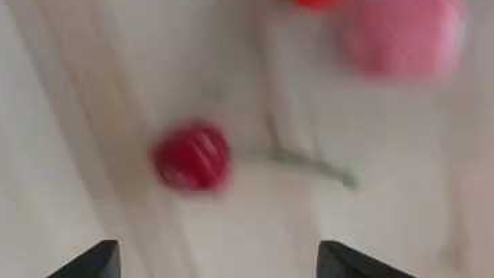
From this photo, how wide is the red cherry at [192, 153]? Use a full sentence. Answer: Side to side, the width of the red cherry at [192, 153] is about 2.3 centimeters.
